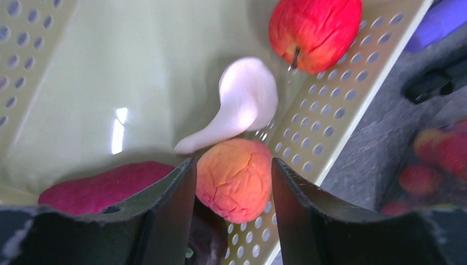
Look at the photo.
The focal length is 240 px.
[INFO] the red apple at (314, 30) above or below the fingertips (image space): above
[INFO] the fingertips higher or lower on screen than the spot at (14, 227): higher
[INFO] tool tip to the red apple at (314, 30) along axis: 6.9 cm
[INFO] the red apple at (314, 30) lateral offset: right by 5.3 cm
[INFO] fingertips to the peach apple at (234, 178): 2.0 cm
